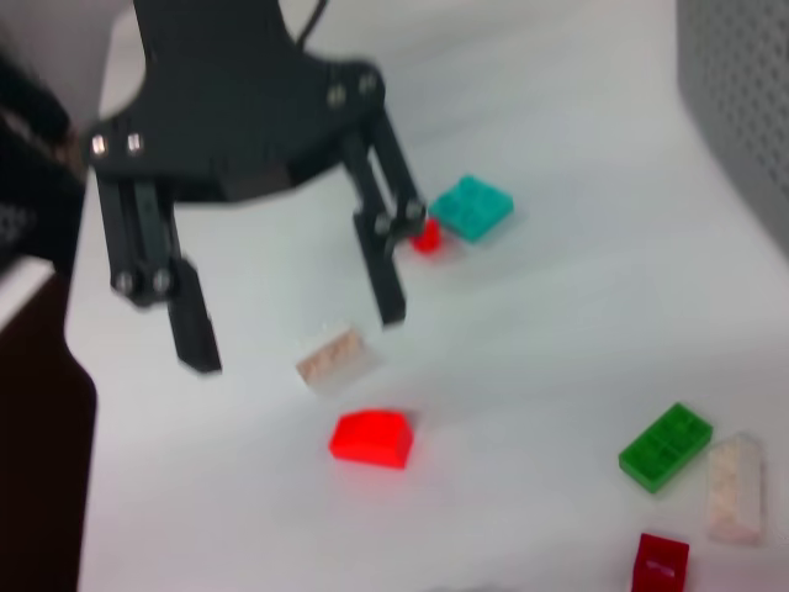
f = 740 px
Input: How long is the red block located at x=371, y=437, as best you can tell?
Output: 0.031 m.
Input: Looking at the red block located at x=371, y=437, how wide is it?
Output: 0.021 m.
Input: Figure out the length of the green block located at x=678, y=437.
Output: 0.034 m.
Input: What distance separates the red block located at x=371, y=437 from the camera?
Output: 0.297 m.
